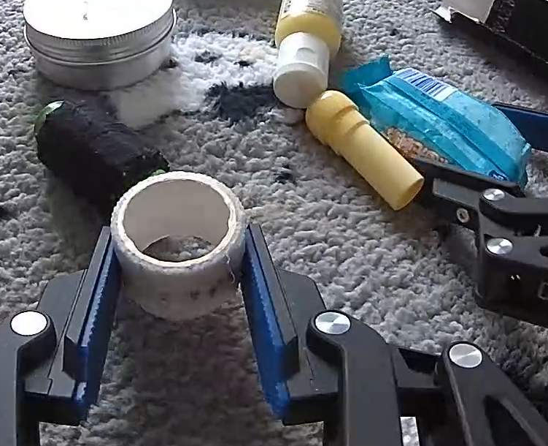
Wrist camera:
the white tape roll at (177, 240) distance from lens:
5.3 inches
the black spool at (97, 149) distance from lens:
5.0 inches
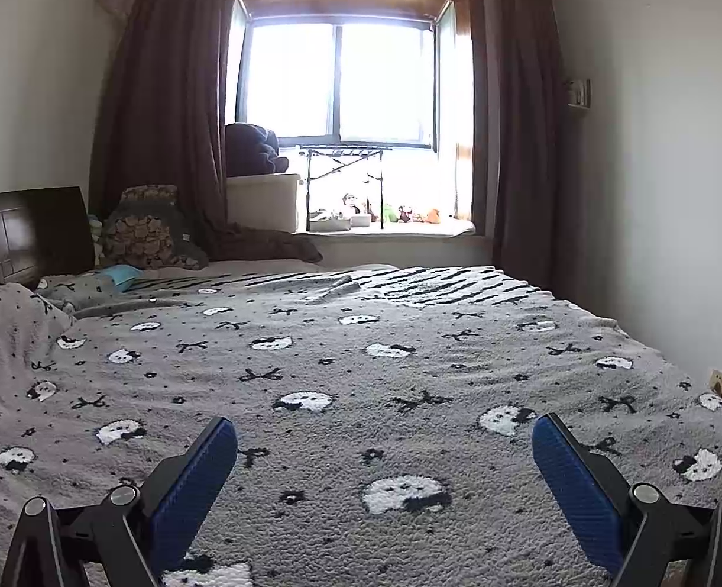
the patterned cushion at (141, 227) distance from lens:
59.0 inches
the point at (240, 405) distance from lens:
21.8 inches
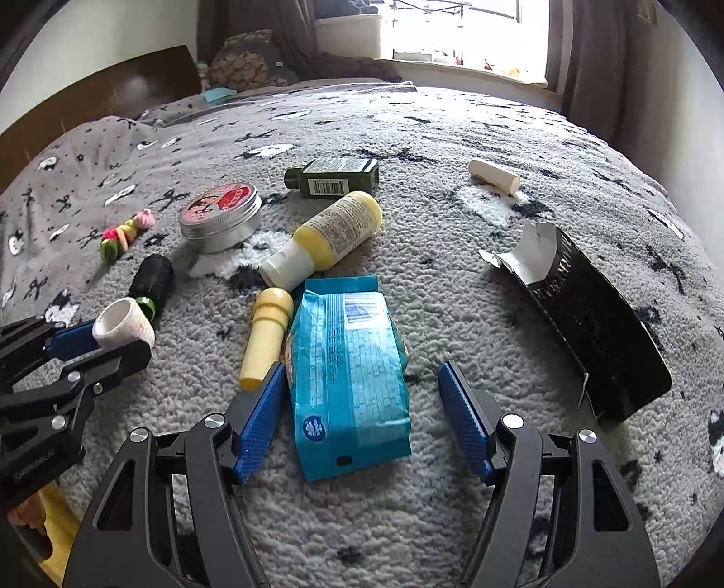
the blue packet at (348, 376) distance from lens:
3.9 inches
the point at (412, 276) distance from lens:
6.3 inches
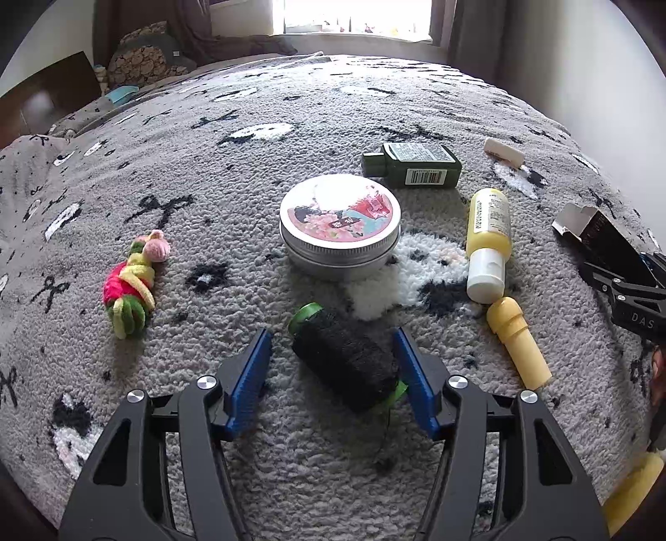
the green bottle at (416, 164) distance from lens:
7.1 inches
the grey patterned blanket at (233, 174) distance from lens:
8.4 inches
